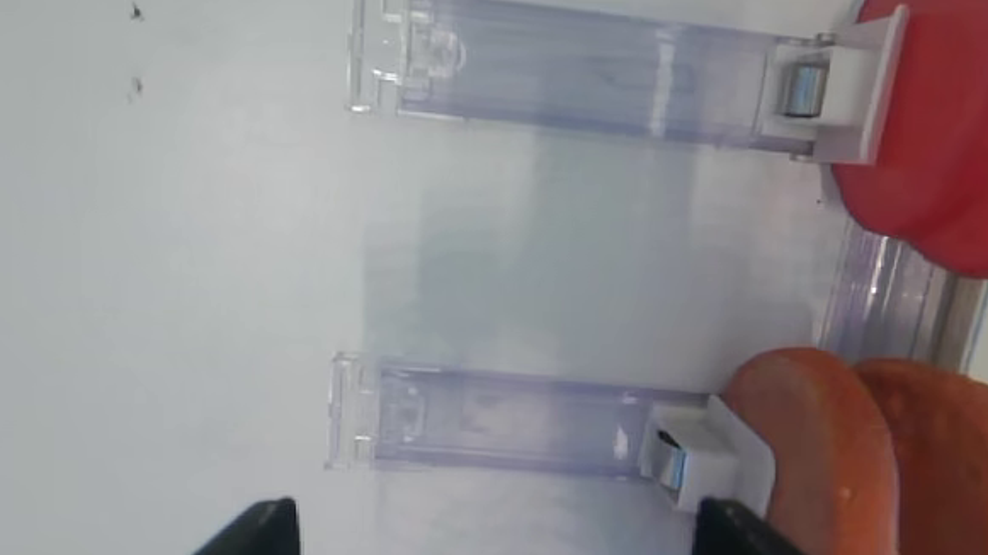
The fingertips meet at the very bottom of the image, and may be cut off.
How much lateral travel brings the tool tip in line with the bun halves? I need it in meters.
0.094 m to the right
